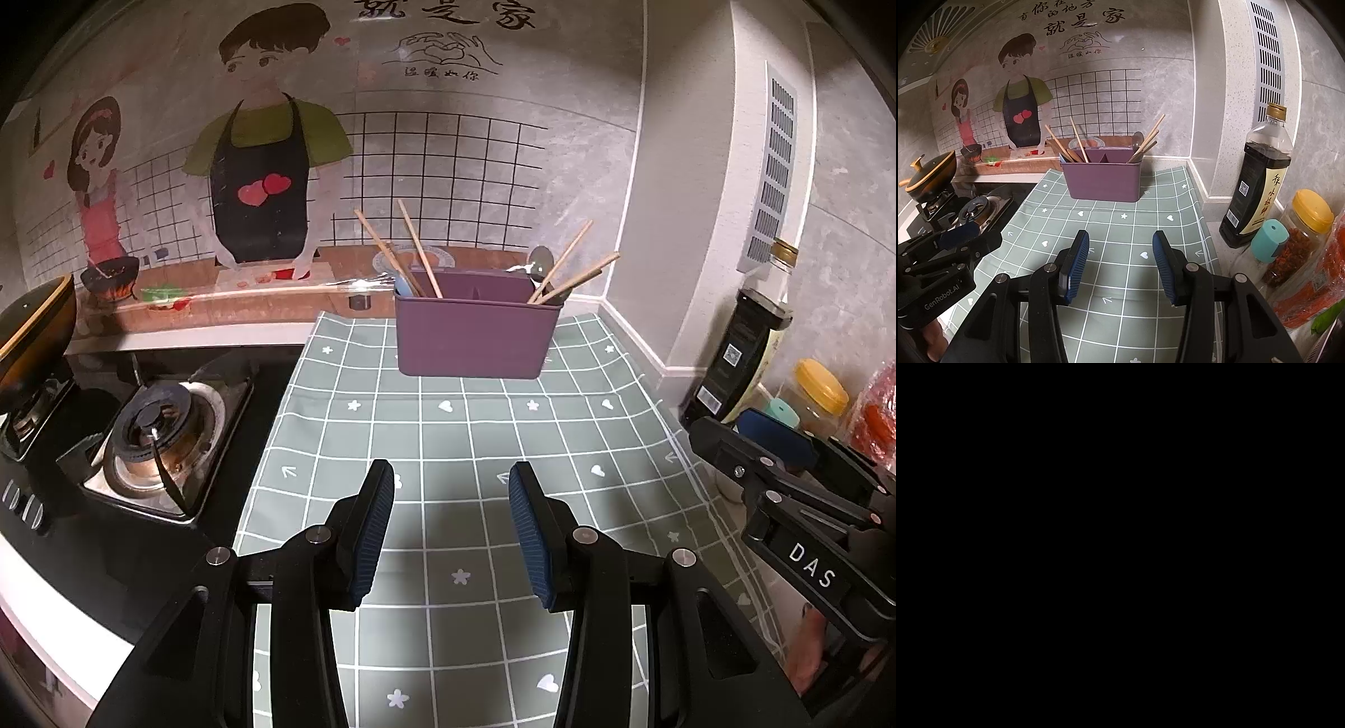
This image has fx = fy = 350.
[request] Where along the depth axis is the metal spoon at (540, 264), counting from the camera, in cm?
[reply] 40.7 centimetres
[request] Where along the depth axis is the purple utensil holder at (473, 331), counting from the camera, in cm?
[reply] 37.6 centimetres
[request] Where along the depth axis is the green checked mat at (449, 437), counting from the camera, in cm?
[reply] 33.8 centimetres
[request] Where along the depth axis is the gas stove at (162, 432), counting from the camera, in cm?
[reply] 25.5 centimetres
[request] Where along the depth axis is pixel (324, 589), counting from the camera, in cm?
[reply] 6.1 centimetres
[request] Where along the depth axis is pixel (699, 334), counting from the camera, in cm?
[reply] 34.7 centimetres
